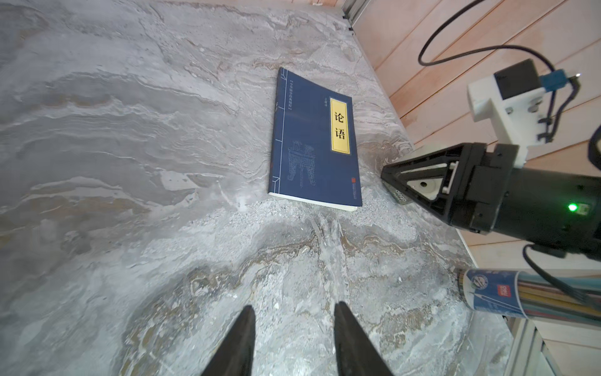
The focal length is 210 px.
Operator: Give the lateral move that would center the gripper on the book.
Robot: 1.0 inches right.
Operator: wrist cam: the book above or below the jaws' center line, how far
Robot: About 0.5 inches up.
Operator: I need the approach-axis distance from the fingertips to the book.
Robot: Around 8.8 inches to go.
